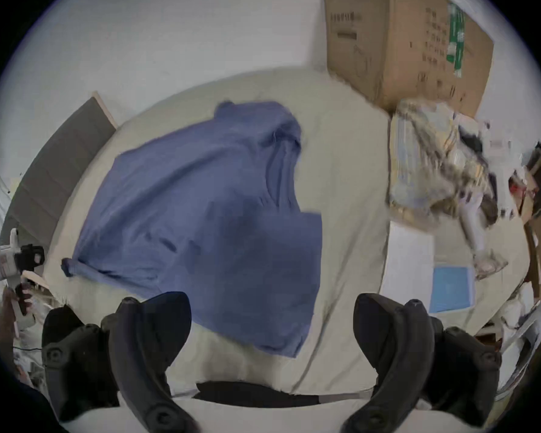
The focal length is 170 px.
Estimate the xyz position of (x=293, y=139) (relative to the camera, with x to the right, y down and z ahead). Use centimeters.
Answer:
(4.5, -15.3, 31.7)

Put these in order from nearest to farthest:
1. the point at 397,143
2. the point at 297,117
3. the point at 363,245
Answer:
the point at 363,245 < the point at 397,143 < the point at 297,117

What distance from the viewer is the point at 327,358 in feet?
0.474

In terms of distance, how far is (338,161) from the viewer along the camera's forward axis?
0.933ft

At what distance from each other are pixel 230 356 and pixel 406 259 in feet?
0.860

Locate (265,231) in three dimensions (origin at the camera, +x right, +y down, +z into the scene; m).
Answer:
(-0.007, 0.020, 0.235)

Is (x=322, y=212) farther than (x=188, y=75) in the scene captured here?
No

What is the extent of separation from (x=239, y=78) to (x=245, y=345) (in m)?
0.987

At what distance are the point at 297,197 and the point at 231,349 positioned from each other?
22.9 cm

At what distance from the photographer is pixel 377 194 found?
24.1cm

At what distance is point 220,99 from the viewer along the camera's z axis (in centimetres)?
52.2

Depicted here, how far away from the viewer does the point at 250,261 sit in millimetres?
216

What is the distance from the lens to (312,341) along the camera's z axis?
15.8 centimetres

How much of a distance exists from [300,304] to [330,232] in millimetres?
103

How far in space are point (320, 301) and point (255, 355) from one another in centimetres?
10.2

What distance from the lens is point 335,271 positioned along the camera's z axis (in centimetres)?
19.6

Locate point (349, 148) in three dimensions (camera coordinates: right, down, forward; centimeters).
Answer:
(15.6, -13.4, 29.8)

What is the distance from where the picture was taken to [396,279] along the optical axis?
173 mm

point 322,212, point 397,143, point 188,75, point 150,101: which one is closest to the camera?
point 322,212

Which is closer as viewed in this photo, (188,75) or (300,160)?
(300,160)

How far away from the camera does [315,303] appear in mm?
181

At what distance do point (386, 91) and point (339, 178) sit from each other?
38.4cm

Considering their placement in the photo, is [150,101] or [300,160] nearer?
[300,160]
